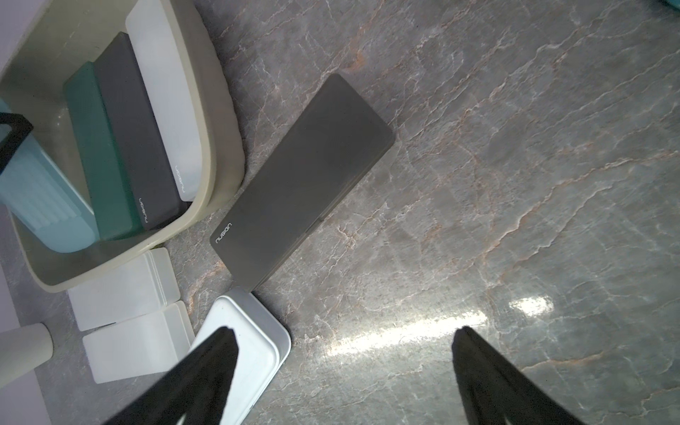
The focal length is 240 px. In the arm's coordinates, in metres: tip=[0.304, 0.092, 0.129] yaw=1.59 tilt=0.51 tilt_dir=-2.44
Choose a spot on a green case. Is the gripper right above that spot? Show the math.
Green case: at (114, 205)
Spot straight below the gripper: (388, 260)
Offset right in the picture ≈ -0.308 m
Offset up in the picture ≈ 0.038 m
Picture right, in the arm's axes = (cos(yaw), sin(yaw)) = (cos(1.59), sin(1.59)) = (-0.019, 1.000)
Picture up, in the arm's axes = (-sin(yaw), cos(yaw)) = (-1.000, -0.019)
Move = offset right * picture right + offset up * picture up = -0.308 * (-0.019, 1.000) + 0.038 * (-1.000, -0.019) = (-0.032, -0.309) m
Goal = tip + move = (0.304, 0.092) + (-0.032, -0.309) = (0.272, -0.217) m
Distance to move = sqrt((-0.032)^2 + (-0.309)^2) = 0.311 m
Lined up (within 0.02 m)? 0.311 >= 0.02, so no
